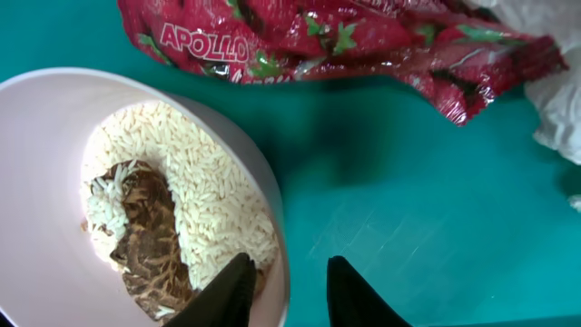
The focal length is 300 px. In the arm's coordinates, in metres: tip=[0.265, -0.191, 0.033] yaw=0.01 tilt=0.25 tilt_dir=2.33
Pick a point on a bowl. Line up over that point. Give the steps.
Bowl: at (41, 146)
Going straight down, the gripper lands at: (304, 218)
Error right in the picture ≈ -0.106 m
Error up in the picture ≈ 0.032 m
Picture right, in the arm's axes = (cos(yaw), sin(yaw)) = (cos(0.01), sin(0.01)) = (1.000, 0.010)
Picture up, in the arm's axes = (-sin(yaw), cos(yaw)) = (-0.010, 1.000)
Move = error right × picture right + error up × picture up = -0.106 × (1.000, 0.010) + 0.032 × (-0.010, 1.000) = (-0.106, 0.031) m
Goal = tip + move = (0.265, -0.191) + (-0.106, 0.031) = (0.159, -0.160) m
Distance to move = √((-0.106)² + 0.031²) = 0.110 m
Lined up before moving (within 0.02 m)? 0.110 ≥ 0.02, so no
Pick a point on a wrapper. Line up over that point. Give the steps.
Wrapper: at (318, 37)
Going straight down, the gripper lands at: (304, 218)
Error right in the picture ≈ 0.006 m
Error up in the picture ≈ 0.071 m
Picture right, in the arm's axes = (cos(yaw), sin(yaw)) = (cos(0.01), sin(0.01)) = (1.000, 0.010)
Picture up, in the arm's axes = (-sin(yaw), cos(yaw)) = (-0.010, 1.000)
Move = error right × picture right + error up × picture up = 0.006 × (1.000, 0.010) + 0.071 × (-0.010, 1.000) = (0.005, 0.071) m
Goal = tip + move = (0.265, -0.191) + (0.005, 0.071) = (0.270, -0.120) m
Distance to move = √(0.005² + 0.071²) = 0.071 m
Lined up before moving (within 0.02 m)? 0.071 ≥ 0.02, so no
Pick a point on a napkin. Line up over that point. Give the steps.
Napkin: at (558, 113)
Going straight down, the gripper lands at: (304, 218)
Error right in the picture ≈ 0.068 m
Error up in the picture ≈ 0.052 m
Picture right, in the arm's axes = (cos(yaw), sin(yaw)) = (cos(0.01), sin(0.01)) = (1.000, 0.010)
Picture up, in the arm's axes = (-sin(yaw), cos(yaw)) = (-0.010, 1.000)
Move = error right × picture right + error up × picture up = 0.068 × (1.000, 0.010) + 0.052 × (-0.010, 1.000) = (0.067, 0.053) m
Goal = tip + move = (0.265, -0.191) + (0.067, 0.053) = (0.332, -0.138) m
Distance to move = √(0.067² + 0.053²) = 0.085 m
Lined up before moving (within 0.02 m)? 0.085 ≥ 0.02, so no
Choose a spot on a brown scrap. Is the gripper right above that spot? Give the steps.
Brown scrap: at (146, 237)
Going straight down, the gripper lands at: (304, 218)
Error right in the picture ≈ -0.062 m
Error up in the picture ≈ -0.003 m
Picture right, in the arm's axes = (cos(yaw), sin(yaw)) = (cos(0.01), sin(0.01)) = (1.000, 0.010)
Picture up, in the arm's axes = (-sin(yaw), cos(yaw)) = (-0.010, 1.000)
Move = error right × picture right + error up × picture up = -0.062 × (1.000, 0.010) + (-0.003) × (-0.010, 1.000) = (-0.062, -0.004) m
Goal = tip + move = (0.265, -0.191) + (-0.062, -0.004) = (0.203, -0.195) m
Distance to move = √((-0.062)² + (-0.004)²) = 0.062 m
Lined up (within 0.02 m)? 0.062 ≥ 0.02, so no
